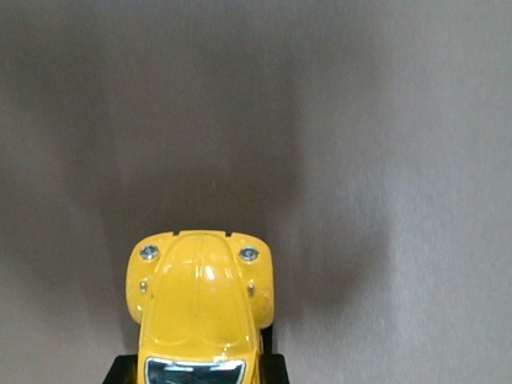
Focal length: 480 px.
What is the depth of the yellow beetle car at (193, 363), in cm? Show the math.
Physical span ≈ 3.3 cm
Endpoints: (138, 363), (256, 363)
Span in the image = 256 - 138 = 118 px
Depth = focal length · physical span / span in the image = 480 · 3.3 / 118 = 13.4 cm
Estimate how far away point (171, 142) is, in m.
0.159
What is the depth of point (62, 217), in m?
0.169
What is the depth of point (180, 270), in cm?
13.7
